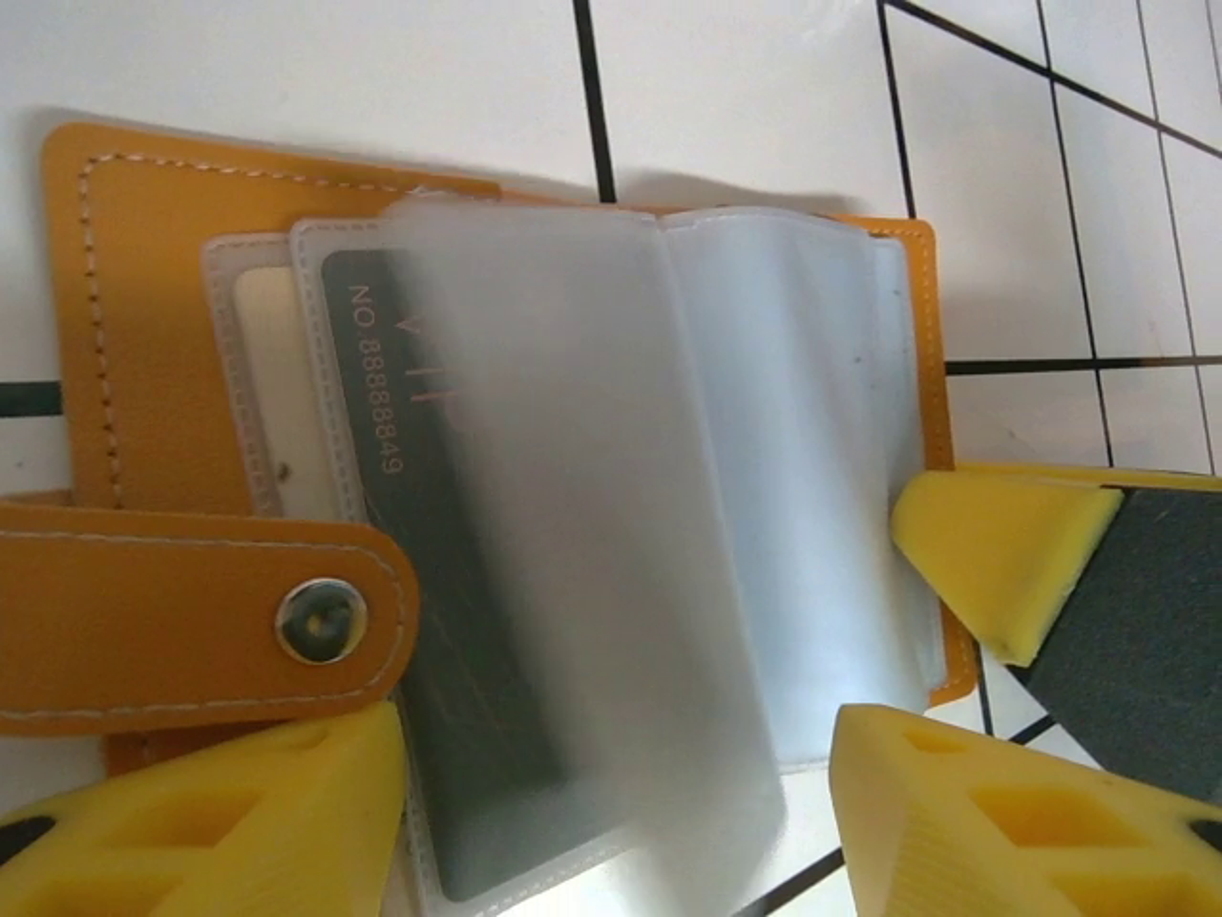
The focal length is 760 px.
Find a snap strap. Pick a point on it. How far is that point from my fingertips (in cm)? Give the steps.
Where the fingertips would meet: pixel (618, 738), depth ≈ 9.4 cm
Snap strap: pixel (193, 619), depth ≈ 7.3 cm
Forward = object depth − fingertip depth = 7.3 − 9.4 = -2.1 cm
Right of the fingertips ≈ -4.2 cm
Down from the fingertips ≈ -1.9 cm
Distance = √(forward² + right² + down²) = √((-2.1)² + (-4.2)² + (-1.9)²) = 5.1 cm
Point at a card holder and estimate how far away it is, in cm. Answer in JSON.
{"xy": [174, 251], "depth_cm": 9.0}
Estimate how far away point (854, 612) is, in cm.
14.2
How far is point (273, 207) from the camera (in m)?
0.10
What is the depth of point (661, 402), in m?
0.12
